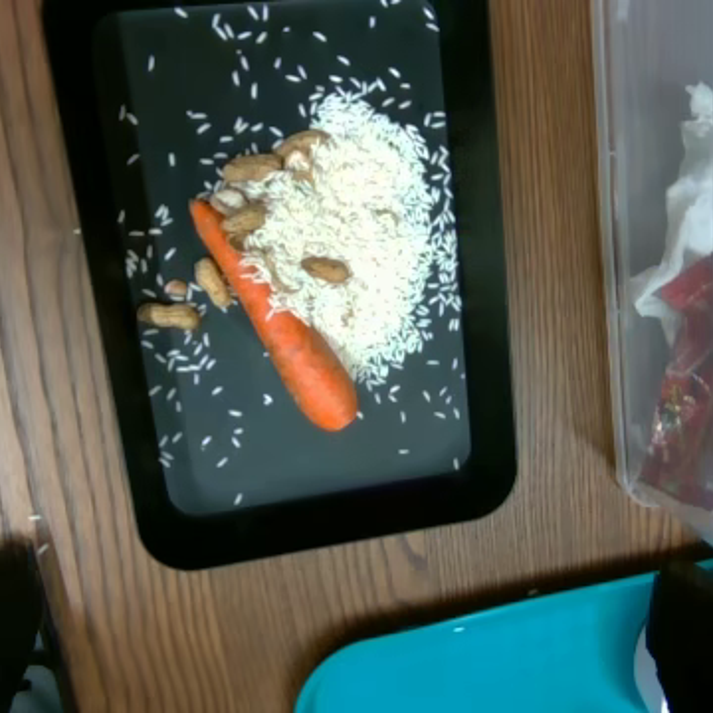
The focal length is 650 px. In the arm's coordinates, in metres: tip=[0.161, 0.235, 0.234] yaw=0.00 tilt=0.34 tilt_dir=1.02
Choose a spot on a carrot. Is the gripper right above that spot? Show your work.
Carrot: pixel (315, 379)
Where the gripper would land: (259, 349)
Offset right in the picture ≈ 0.026 m
Offset up in the picture ≈ -0.012 m
Picture right, in the arm's axes = (cos(yaw), sin(yaw)) = (cos(0.00), sin(0.00)) = (1.000, 0.000)
Picture up, in the arm's axes = (-sin(yaw), cos(yaw)) = (0.000, 1.000)
Move = offset right * picture right + offset up * picture up = 0.026 * (1.000, 0.000) + (-0.012) * (0.000, 1.000) = (0.026, -0.012) m
Goal = tip + move = (0.161, 0.235) + (0.026, -0.012) = (0.187, 0.223) m
Length of the move = sqrt(0.026^2 + (-0.012)^2) = 0.029 m
Lined up (within 0.02 m)? 0.029 >= 0.02, so no
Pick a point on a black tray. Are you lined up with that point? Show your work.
Black tray: pixel (311, 488)
Where the gripper would land: (259, 349)
Offset right in the picture ≈ 0.027 m
Offset up in the picture ≈ -0.077 m
Picture right, in the arm's axes = (cos(yaw), sin(yaw)) = (cos(0.00), sin(0.00)) = (1.000, 0.000)
Picture up, in the arm's axes = (-sin(yaw), cos(yaw)) = (0.000, 1.000)
Move = offset right * picture right + offset up * picture up = 0.027 * (1.000, 0.000) + (-0.077) * (0.000, 1.000) = (0.027, -0.077) m
Goal = tip + move = (0.161, 0.235) + (0.027, -0.077) = (0.188, 0.158) m
Length of the move = sqrt(0.027^2 + (-0.077)^2) = 0.082 m
Lined up (within 0.02 m)? 0.082 >= 0.02, so no
